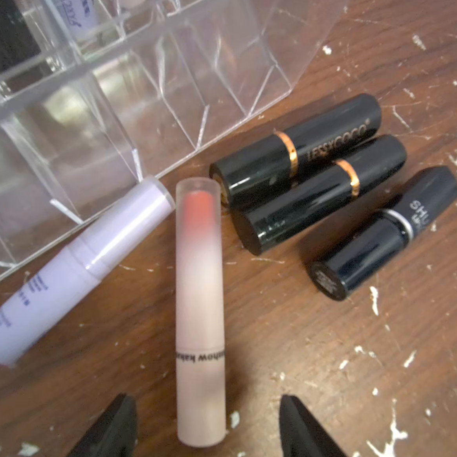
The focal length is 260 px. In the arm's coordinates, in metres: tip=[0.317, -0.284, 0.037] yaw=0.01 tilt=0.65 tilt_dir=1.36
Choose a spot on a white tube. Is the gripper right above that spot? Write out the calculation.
White tube: at (76, 270)
Going straight down, the gripper lands at: (203, 399)
Offset right in the picture ≈ -0.047 m
Offset up in the picture ≈ 0.043 m
Picture right, in the arm's axes = (cos(yaw), sin(yaw)) = (cos(0.01), sin(0.01)) = (1.000, 0.010)
Picture up, in the arm's axes = (-sin(yaw), cos(yaw)) = (-0.010, 1.000)
Move = offset right * picture right + offset up * picture up = -0.047 * (1.000, 0.010) + 0.043 * (-0.010, 1.000) = (-0.047, 0.043) m
New position = tip + move = (0.317, -0.284) + (-0.047, 0.043) = (0.270, -0.241) m
Length of the move = sqrt((-0.047)^2 + 0.043^2) = 0.064 m
Lined up (within 0.02 m)? 0.064 >= 0.02, so no
